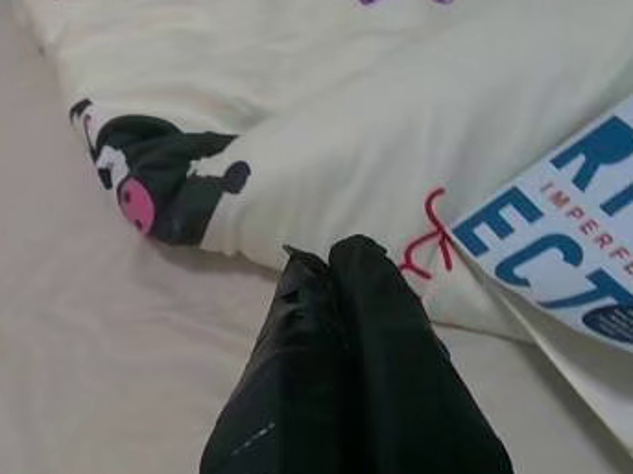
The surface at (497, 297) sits 39 cm from the camera.
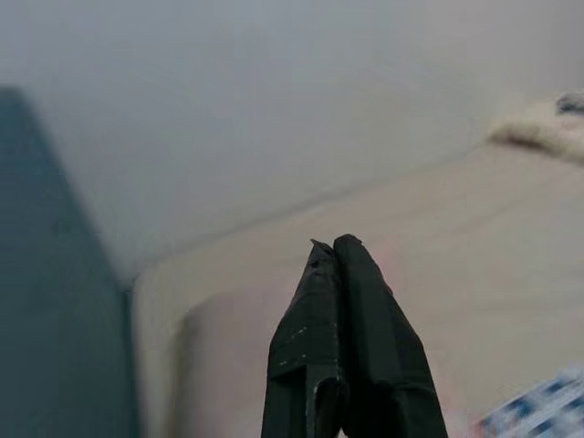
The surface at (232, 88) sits 84 cm from the camera.
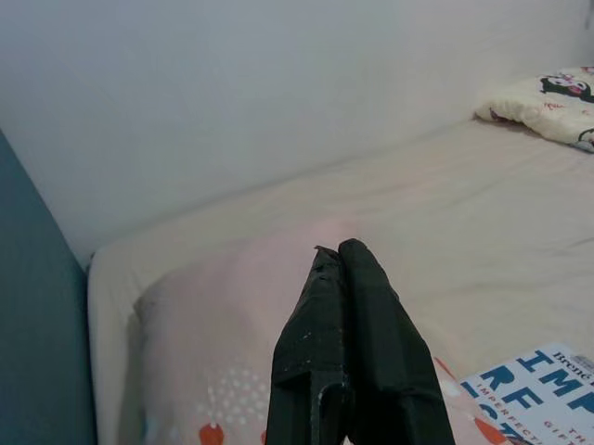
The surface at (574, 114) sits 105 cm from the camera.
